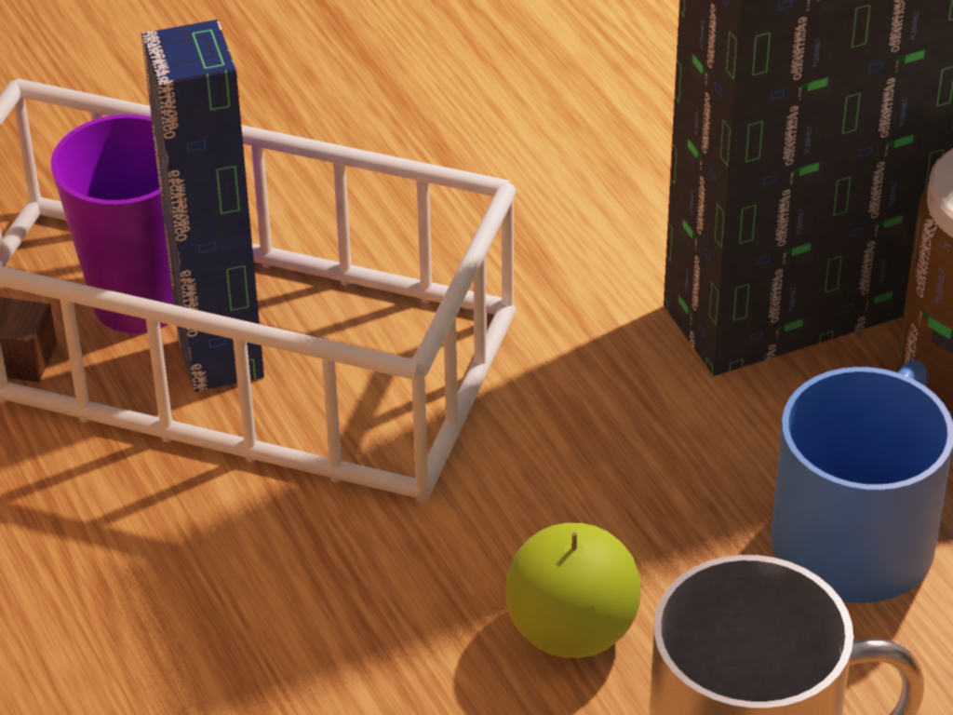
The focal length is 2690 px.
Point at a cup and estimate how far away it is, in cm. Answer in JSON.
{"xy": [115, 228], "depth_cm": 139.1}
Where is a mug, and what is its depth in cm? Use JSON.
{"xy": [863, 448], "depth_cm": 135.0}
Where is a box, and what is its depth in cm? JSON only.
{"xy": [203, 192], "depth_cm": 133.1}
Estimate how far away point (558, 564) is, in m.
1.26
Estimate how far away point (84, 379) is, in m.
1.39
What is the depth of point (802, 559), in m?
1.31
